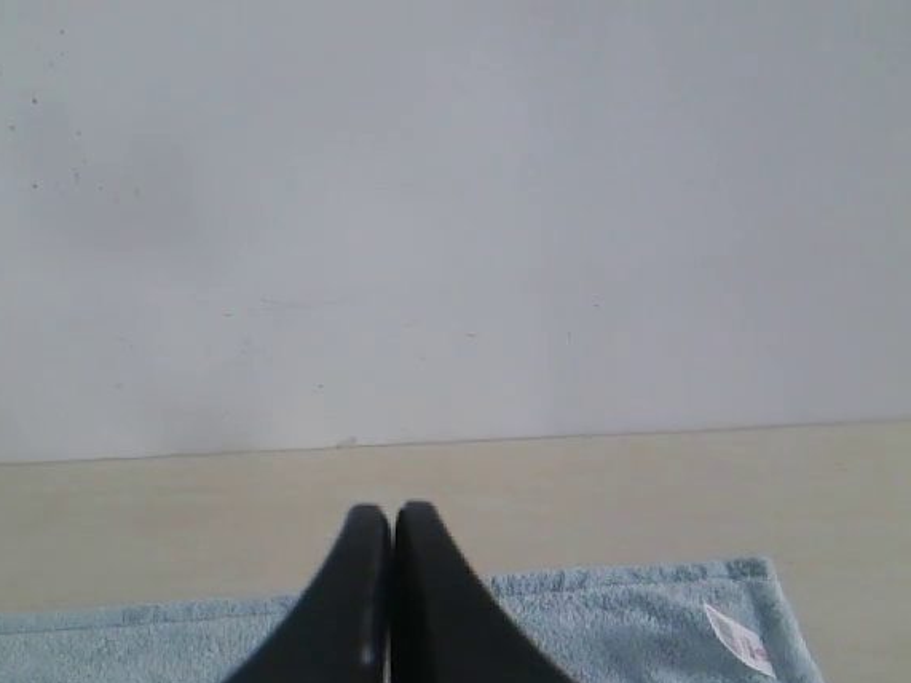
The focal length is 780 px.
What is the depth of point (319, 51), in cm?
56.4
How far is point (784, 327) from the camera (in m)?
0.610
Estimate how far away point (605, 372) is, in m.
0.655
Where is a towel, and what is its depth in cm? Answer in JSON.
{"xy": [608, 655], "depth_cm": 47.7}
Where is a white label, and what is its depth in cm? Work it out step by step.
Pixel: (737, 637)
Endpoints: (704, 603), (774, 673)
Size in the image = √((774 - 704)² + (673 - 603)²) = 99 px
Real size ≈ 5.7 cm
Distance = focal length × real size / size in the image = 780 × 5.7 / 99 = 44.9 cm
